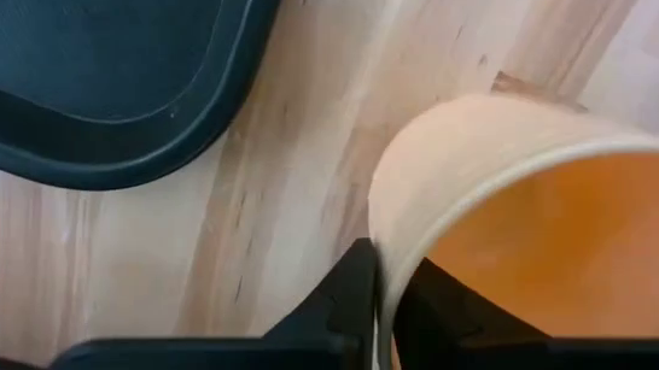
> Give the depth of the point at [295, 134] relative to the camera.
17.7 centimetres
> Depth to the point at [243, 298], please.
20.9 centimetres
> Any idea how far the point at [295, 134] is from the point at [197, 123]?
4.3 centimetres
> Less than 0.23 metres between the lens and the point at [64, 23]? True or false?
true
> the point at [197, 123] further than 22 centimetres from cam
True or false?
false
